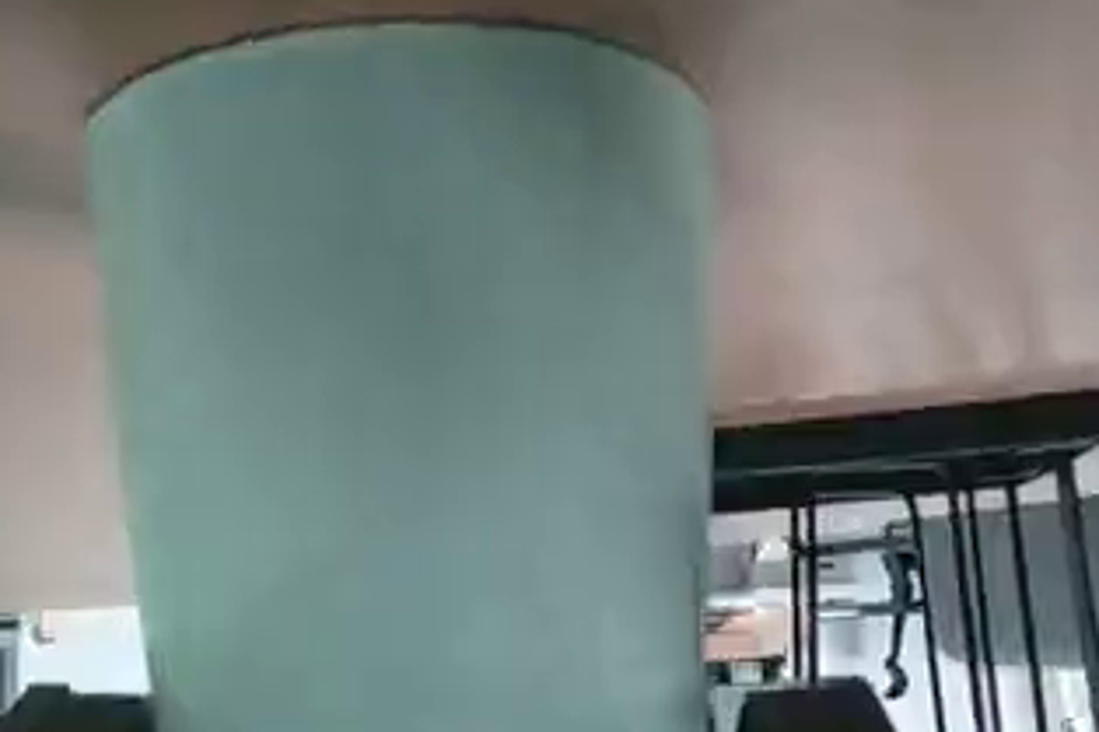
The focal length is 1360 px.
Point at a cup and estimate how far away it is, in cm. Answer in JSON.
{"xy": [404, 450], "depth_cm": 12.6}
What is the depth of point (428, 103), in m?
0.133
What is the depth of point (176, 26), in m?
0.132
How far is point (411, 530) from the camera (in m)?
0.124
